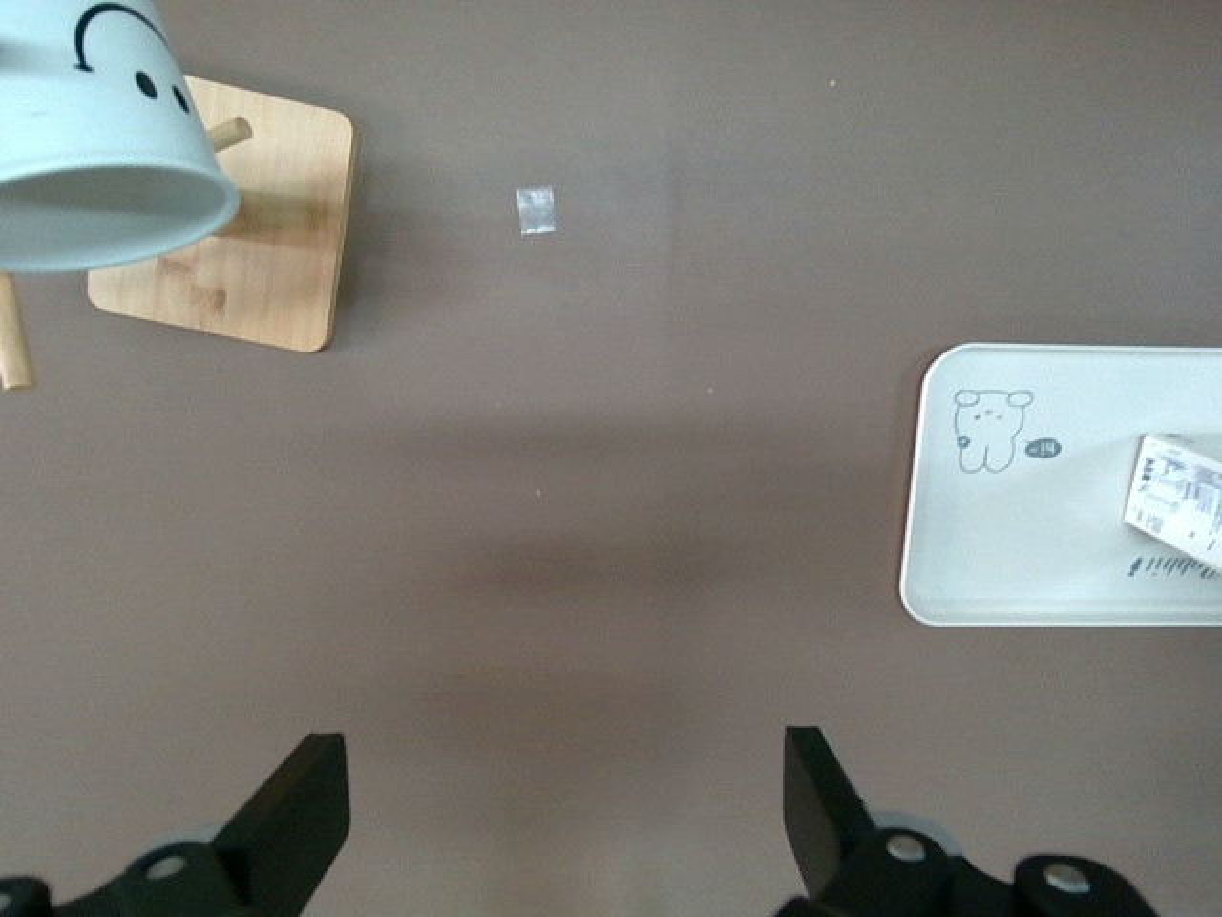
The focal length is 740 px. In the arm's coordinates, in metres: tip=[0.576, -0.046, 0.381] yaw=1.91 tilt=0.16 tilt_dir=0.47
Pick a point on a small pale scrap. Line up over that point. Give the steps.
Small pale scrap: at (537, 201)
Where the gripper would land: (590, 422)
Error right in the image ≈ -0.032 m
Error up in the image ≈ 0.153 m
Image right, in the arm's axes = (cos(yaw), sin(yaw)) = (cos(1.91), sin(1.91)) = (-0.333, 0.943)
Image up, in the arm's axes = (-sin(yaw), cos(yaw)) = (-0.943, -0.333)
Move = error right * image right + error up * image up = -0.032 * (-0.333, 0.943) + 0.153 * (-0.943, -0.333) = (-0.134, -0.081) m
Goal = tip + move = (0.576, -0.046) + (-0.134, -0.081) = (0.442, -0.127) m
Length of the move = sqrt((-0.134)^2 + (-0.081)^2) = 0.157 m
Lined up already (within 0.02 m)? 0.157 >= 0.02, so no
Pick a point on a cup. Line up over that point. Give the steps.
Cup: at (79, 191)
Where the gripper would land: (590, 422)
Error right in the image ≈ -0.192 m
Error up in the image ≈ 0.138 m
Image right, in the arm's axes = (cos(yaw), sin(yaw)) = (cos(1.91), sin(1.91)) = (-0.333, 0.943)
Image up, in the arm's axes = (-sin(yaw), cos(yaw)) = (-0.943, -0.333)
Move = error right * image right + error up * image up = -0.192 * (-0.333, 0.943) + 0.138 * (-0.943, -0.333) = (-0.066, -0.227) m
Goal = tip + move = (0.576, -0.046) + (-0.066, -0.227) = (0.510, -0.273) m
Length of the move = sqrt((-0.066)^2 + (-0.227)^2) = 0.236 m
Lined up already (within 0.02 m)? 0.236 >= 0.02, so no
